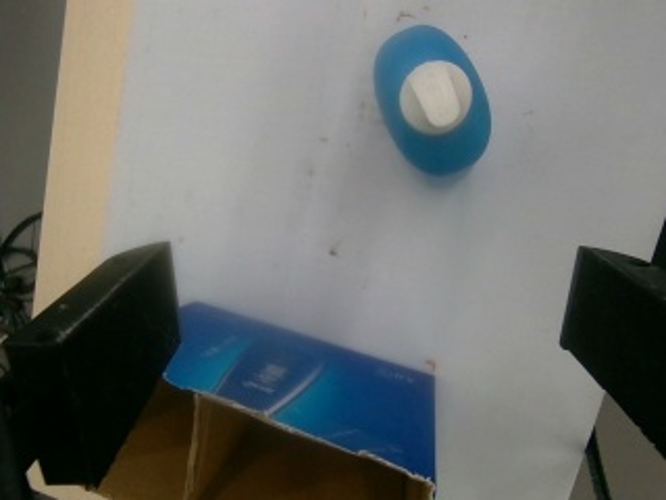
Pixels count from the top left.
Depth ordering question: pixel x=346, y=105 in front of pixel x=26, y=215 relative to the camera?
yes
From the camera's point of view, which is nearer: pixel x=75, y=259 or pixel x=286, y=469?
Pretty sure it's pixel x=286, y=469.
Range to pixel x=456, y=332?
40.7 centimeters from the camera.
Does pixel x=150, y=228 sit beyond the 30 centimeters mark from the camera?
yes
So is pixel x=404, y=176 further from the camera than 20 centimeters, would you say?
yes
